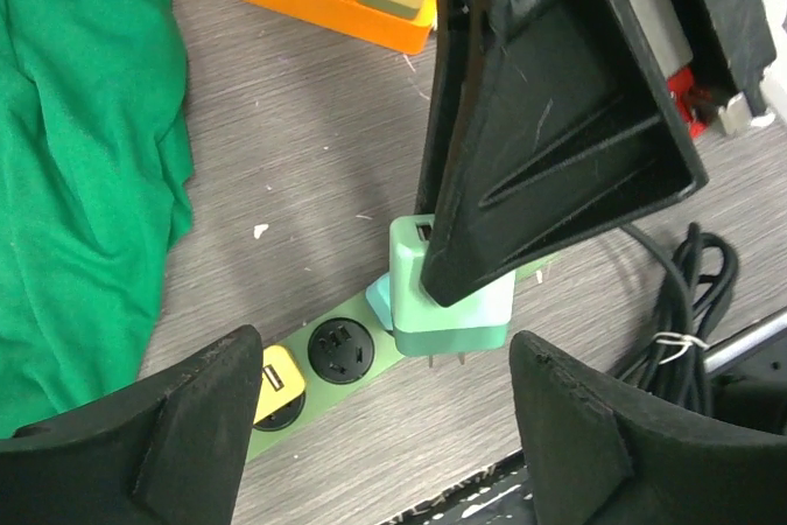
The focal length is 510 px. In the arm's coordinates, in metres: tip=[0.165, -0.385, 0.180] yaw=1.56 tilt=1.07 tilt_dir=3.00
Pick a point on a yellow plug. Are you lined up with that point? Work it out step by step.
Yellow plug: pixel (285, 385)
Going straight down, the gripper lands at: (334, 359)
Gap right in the picture ≈ -0.026 m
Gap up in the picture ≈ -0.013 m
Picture right, in the arm's axes = (cos(yaw), sin(yaw)) = (cos(1.56), sin(1.56)) = (0.011, 1.000)
Picture up, in the arm's axes = (-sin(yaw), cos(yaw)) = (-1.000, 0.011)
Move = gap right · picture right + gap up · picture up = -0.026 · (0.011, 1.000) + (-0.013) · (-1.000, 0.011) = (0.013, -0.026) m
New position = tip + move = (0.165, -0.385) + (0.013, -0.026) = (0.178, -0.411) m
Distance to move = √(0.013² + (-0.026)²) = 0.029 m
Lined up (within 0.02 m)? 0.029 ≥ 0.02, so no
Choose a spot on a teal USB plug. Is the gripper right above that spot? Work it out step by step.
Teal USB plug: pixel (466, 327)
Going straight down, the gripper lands at: (334, 359)
Gap right in the picture ≈ 0.032 m
Gap up in the picture ≈ 0.007 m
Picture right, in the arm's axes = (cos(yaw), sin(yaw)) = (cos(1.56), sin(1.56)) = (0.011, 1.000)
Picture up, in the arm's axes = (-sin(yaw), cos(yaw)) = (-1.000, 0.011)
Move = gap right · picture right + gap up · picture up = 0.032 · (0.011, 1.000) + 0.007 · (-1.000, 0.011) = (-0.007, 0.032) m
New position = tip + move = (0.165, -0.385) + (-0.007, 0.032) = (0.158, -0.353) m
Distance to move = √((-0.007)² + 0.032²) = 0.033 m
Lined up (within 0.02 m)? 0.033 ≥ 0.02, so no
